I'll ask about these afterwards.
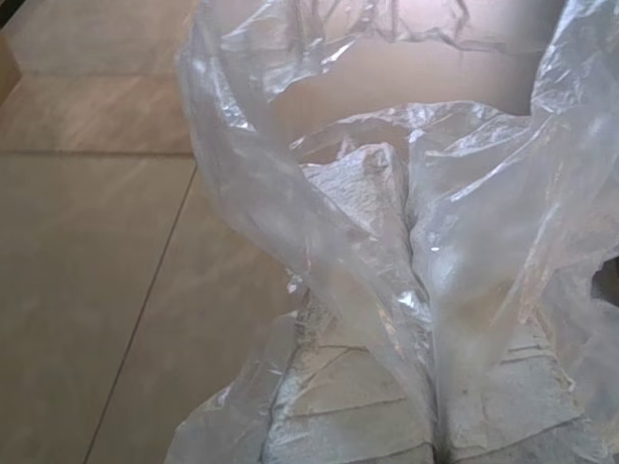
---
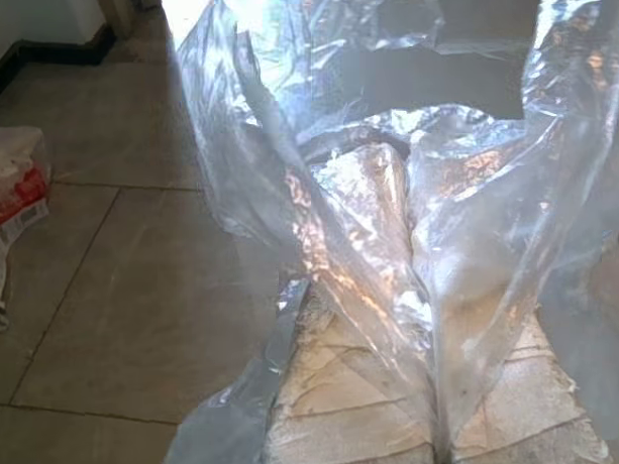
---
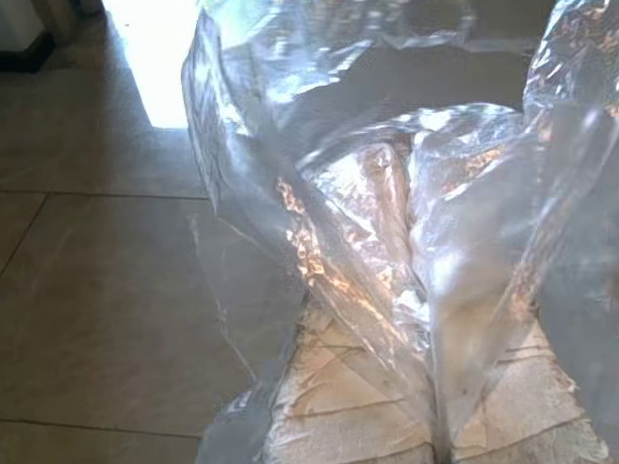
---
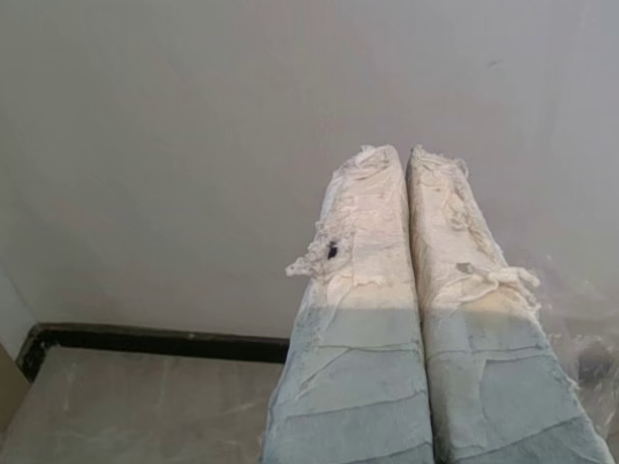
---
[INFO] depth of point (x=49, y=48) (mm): 603
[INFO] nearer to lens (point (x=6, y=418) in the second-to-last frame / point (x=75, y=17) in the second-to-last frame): point (x=6, y=418) in the second-to-last frame
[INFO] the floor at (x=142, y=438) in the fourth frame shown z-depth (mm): 857
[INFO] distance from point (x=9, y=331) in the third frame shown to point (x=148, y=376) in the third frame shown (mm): 237
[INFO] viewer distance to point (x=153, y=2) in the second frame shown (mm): 1523
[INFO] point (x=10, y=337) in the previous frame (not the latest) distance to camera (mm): 963
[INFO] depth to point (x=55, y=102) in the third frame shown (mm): 1343
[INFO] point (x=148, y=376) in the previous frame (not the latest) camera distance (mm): 894
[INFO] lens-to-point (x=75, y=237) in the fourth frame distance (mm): 800
